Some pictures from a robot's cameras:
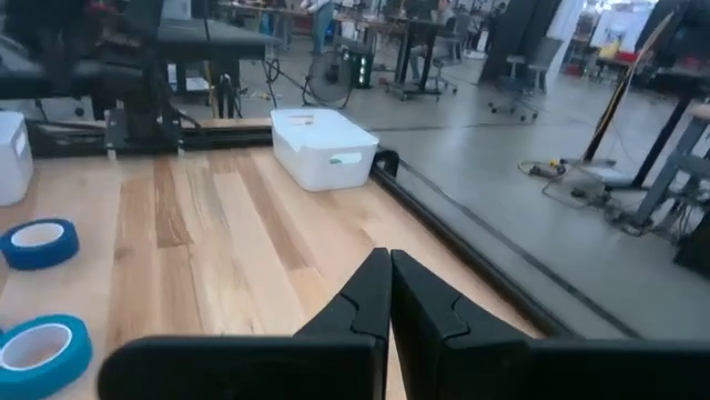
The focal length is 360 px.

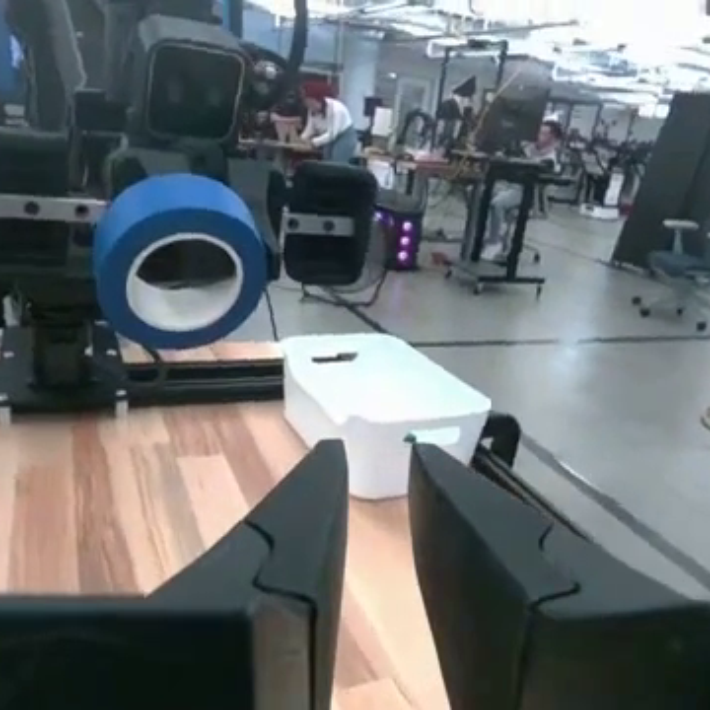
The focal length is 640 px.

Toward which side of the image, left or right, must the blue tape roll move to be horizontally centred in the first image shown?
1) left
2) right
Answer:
2)
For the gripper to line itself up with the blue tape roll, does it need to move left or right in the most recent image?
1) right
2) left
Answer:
2)
